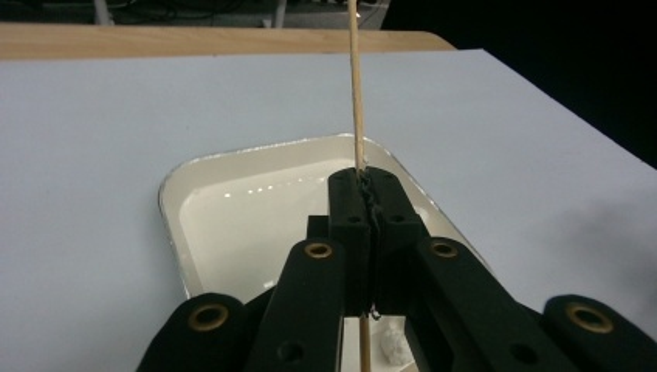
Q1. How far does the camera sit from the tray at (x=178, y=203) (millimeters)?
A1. 183 millimeters.

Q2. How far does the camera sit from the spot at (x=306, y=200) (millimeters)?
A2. 212 millimeters.

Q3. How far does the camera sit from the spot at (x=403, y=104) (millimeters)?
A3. 327 millimeters.

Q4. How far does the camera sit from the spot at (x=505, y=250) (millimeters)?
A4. 229 millimeters.

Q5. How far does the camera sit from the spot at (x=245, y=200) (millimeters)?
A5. 201 millimeters.

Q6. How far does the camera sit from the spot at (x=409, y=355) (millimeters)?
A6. 154 millimeters.

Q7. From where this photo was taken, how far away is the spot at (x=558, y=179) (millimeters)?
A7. 308 millimeters.

